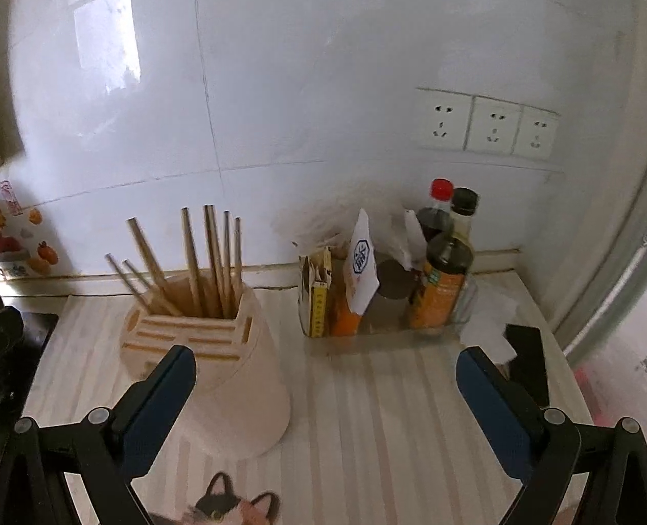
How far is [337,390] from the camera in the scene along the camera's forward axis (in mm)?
421

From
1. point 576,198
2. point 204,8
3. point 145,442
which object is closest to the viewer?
point 145,442

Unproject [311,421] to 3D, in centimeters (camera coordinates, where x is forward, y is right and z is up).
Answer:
(38.7, -1.7, -21.5)

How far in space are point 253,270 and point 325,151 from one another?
249 millimetres

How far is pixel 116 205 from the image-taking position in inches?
17.01

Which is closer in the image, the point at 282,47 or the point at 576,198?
the point at 282,47

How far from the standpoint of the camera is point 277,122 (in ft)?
1.238

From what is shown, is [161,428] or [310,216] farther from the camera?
[310,216]

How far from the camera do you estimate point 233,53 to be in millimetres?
307

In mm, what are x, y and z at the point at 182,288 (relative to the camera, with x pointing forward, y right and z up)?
(306, -147, -27)

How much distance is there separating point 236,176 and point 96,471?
423 mm

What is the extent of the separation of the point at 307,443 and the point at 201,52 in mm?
513

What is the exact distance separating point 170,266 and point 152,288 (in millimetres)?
258

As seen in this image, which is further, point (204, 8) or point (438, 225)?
point (438, 225)

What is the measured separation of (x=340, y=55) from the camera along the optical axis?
0.321m

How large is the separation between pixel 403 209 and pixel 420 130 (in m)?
0.129

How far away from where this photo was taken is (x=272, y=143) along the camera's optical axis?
0.398 meters

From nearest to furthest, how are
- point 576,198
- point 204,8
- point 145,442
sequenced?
point 145,442
point 204,8
point 576,198

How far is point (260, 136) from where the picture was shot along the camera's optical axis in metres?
0.389

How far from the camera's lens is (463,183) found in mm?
458

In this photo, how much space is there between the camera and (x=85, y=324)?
491 millimetres

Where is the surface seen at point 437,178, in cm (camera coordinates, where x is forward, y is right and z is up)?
(40.4, 15.8, 11.6)

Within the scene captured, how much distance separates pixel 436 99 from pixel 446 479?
500 mm
